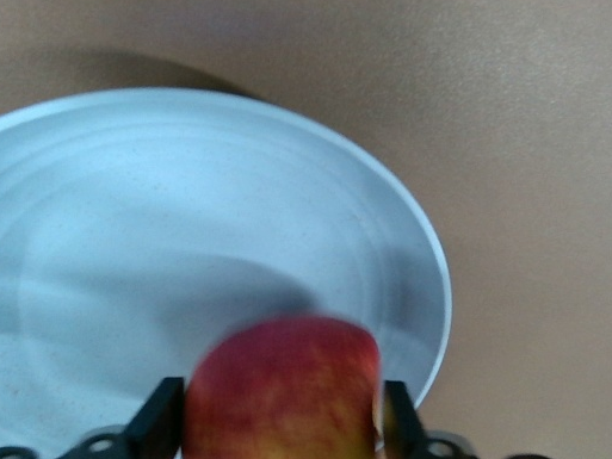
What depth does the camera see the spot at column 347, row 367 at? No need to be exact. roughly 147 mm
Compute the depth of the pale blue plate at column 106, row 249 in camera coordinates. No need to be exact. roughly 156 mm
Tell me how far into the scene the spot at column 484, row 270 sits, measured from the camera. No need to be exact. roughly 203 mm
Which has more distance from the camera: the spot at column 475, row 302 or the spot at column 55, row 345? the spot at column 475, row 302
